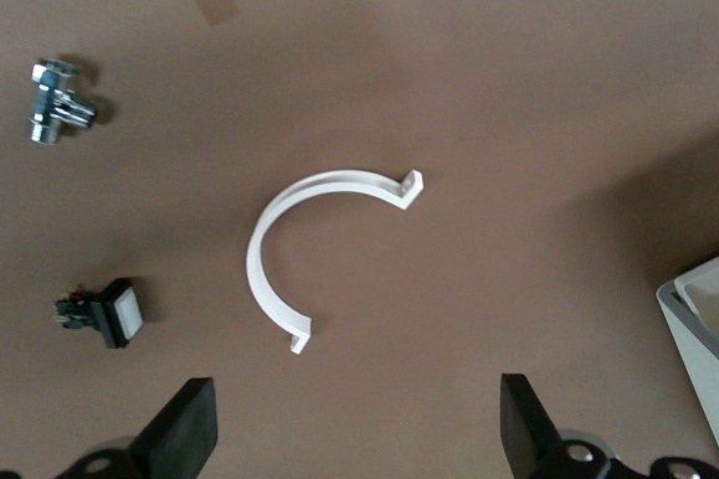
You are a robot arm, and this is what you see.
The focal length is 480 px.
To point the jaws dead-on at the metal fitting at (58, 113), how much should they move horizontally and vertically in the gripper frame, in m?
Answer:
left 0.220 meters, up 0.109 meters
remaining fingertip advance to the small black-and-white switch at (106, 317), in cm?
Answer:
21.6 centimeters
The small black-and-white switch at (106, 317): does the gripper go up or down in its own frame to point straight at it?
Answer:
down
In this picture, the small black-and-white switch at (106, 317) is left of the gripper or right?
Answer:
left
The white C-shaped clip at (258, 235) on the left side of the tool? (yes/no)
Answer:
yes
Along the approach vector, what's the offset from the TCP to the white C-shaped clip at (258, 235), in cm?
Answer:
22.8 centimeters
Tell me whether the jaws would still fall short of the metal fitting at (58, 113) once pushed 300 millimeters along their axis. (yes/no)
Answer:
no
